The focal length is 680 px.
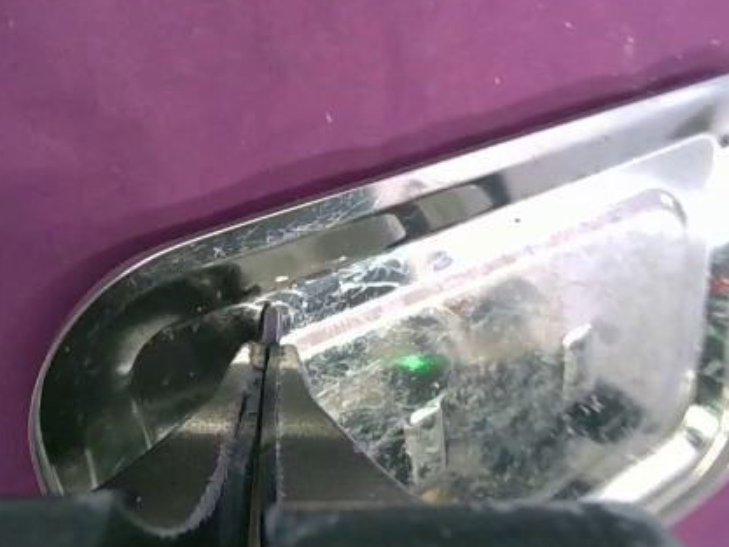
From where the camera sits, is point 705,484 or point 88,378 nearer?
point 88,378

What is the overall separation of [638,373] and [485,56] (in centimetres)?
13.9

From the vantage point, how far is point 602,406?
24.1 cm

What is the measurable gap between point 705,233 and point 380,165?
0.470ft

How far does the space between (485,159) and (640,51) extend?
0.211 feet

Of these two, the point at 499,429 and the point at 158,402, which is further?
the point at 499,429

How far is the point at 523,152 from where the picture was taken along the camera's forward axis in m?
0.177

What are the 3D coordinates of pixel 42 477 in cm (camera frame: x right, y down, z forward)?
(-6.2, 3.9, 12.8)

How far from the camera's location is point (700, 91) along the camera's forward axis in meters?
0.211

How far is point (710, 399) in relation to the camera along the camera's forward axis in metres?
0.280

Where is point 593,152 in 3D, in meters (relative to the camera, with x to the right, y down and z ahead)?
(0.063, -0.034, 0.193)

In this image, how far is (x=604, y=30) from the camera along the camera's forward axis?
7.22 inches

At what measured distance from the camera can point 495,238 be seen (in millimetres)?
183

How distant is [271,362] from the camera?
12.6 centimetres

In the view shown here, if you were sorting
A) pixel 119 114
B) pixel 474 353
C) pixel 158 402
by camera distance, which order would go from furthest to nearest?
1. pixel 474 353
2. pixel 158 402
3. pixel 119 114

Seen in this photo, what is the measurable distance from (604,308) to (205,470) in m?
0.172

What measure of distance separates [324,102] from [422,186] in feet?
0.109

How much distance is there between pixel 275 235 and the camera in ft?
0.457

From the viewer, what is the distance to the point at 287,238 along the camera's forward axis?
141 mm

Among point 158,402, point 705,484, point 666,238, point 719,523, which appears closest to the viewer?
point 158,402

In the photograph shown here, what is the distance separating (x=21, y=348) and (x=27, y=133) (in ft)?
0.129

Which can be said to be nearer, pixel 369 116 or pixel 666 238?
pixel 369 116

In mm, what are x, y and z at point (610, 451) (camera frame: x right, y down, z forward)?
(87, 63, 253)
